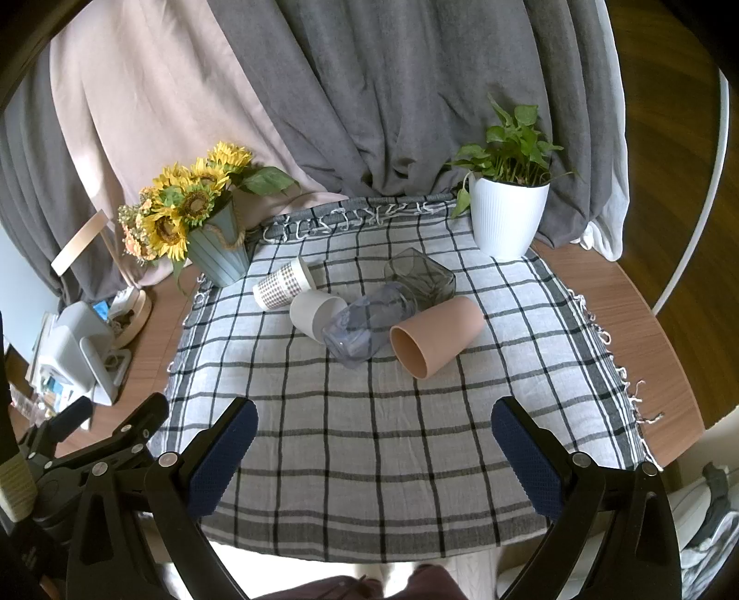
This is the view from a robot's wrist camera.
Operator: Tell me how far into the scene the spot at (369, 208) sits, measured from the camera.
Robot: 0.575 m
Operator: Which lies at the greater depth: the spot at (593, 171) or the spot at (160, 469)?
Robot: the spot at (593, 171)
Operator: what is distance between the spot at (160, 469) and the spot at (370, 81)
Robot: 0.570 m
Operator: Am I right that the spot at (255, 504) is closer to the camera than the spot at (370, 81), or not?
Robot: yep
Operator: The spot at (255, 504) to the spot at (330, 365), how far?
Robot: 0.211 m
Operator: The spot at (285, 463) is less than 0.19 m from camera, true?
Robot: nope
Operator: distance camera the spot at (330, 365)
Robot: 0.379 m
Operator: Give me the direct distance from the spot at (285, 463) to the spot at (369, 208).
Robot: 0.500 m
